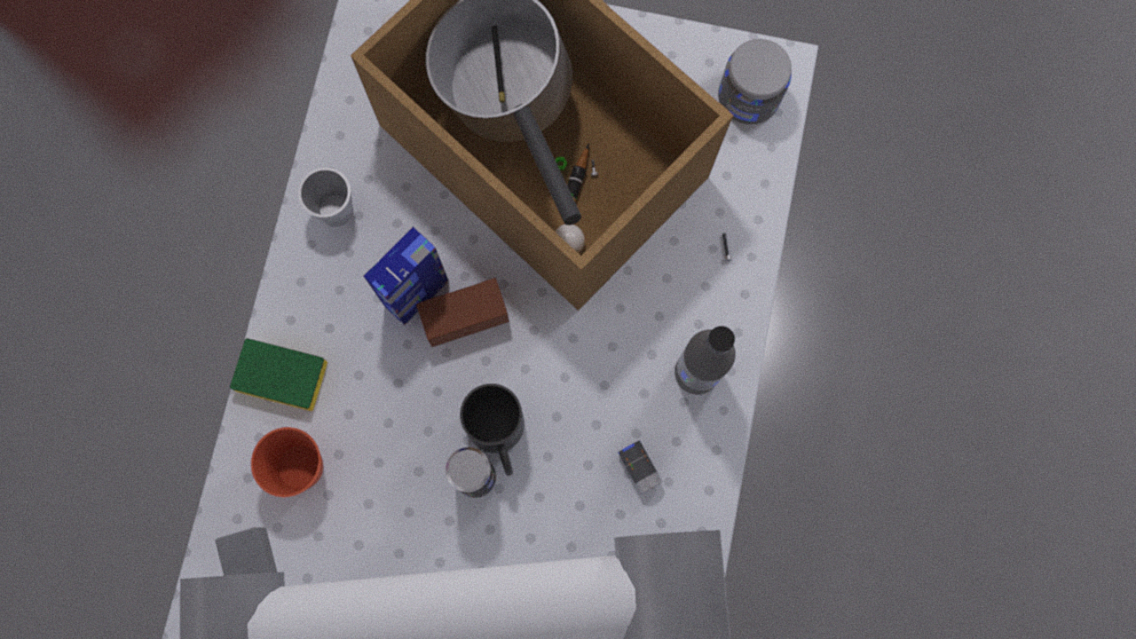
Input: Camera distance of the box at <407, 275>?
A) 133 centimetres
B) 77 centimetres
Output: A)
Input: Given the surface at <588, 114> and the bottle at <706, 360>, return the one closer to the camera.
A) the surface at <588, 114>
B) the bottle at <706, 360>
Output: B)
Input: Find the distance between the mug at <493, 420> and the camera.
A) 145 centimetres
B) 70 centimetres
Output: A)
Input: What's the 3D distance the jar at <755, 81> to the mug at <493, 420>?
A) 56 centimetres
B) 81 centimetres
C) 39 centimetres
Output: A)
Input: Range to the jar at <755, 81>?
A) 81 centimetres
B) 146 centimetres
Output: B)
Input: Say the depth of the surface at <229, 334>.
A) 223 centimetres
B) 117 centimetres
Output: A)
